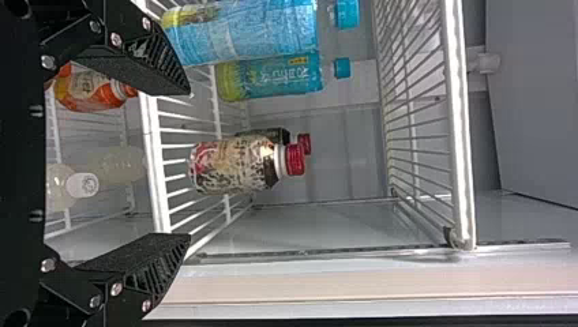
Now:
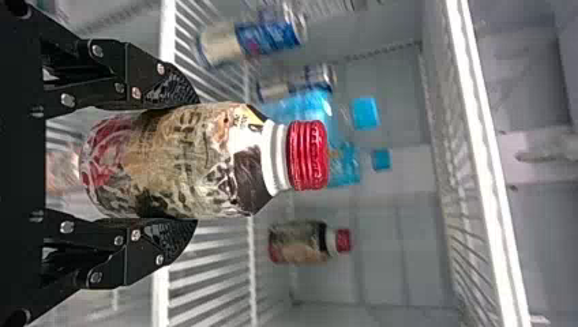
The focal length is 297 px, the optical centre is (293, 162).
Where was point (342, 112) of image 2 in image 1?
[327, 9]
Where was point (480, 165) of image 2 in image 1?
[451, 54]
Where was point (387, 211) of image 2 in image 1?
[337, 122]
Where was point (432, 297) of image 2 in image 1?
[371, 191]
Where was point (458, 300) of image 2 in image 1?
[392, 189]
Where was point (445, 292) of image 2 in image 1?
[380, 186]
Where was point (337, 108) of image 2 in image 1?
[323, 6]
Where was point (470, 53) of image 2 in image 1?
out of view
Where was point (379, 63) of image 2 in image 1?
out of view
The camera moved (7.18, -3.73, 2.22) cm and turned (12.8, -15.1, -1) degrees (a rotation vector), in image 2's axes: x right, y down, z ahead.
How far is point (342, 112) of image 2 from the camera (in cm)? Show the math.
In image 1: (327, 9)
Lens distortion: small
With the camera's turn undone = (327, 9) rotated by (-12.8, 15.1, 1) degrees = (406, 80)
Shift in x = 406 - 342 = 64 px
Pixels from centre = 406 - 293 = 113 px
Depth = (focal length · move right - pixels from centre · move ahead) / shift = (297 · 7.18 - 113 · 2.22) / 64 = (2132.46 - 250.86) / 64 = 1881.6 / 64 = 29.4 cm
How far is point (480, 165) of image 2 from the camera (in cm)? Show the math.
In image 1: (451, 54)
Lens distortion: small
With the camera's turn undone = (451, 54) rotated by (-12.8, 15.1, 1) degrees = (558, 115)
Shift in x = 558 - 480 = 78 px
Pixels from centre = 558 - 293 = 265 px
Depth = (focal length · move right - pixels from centre · move ahead) / shift = (297 · 7.18 - 265 · 2.22) / 78 = (2132.46 - 588.3) / 78 = 1544.16 / 78 = 19.8 cm
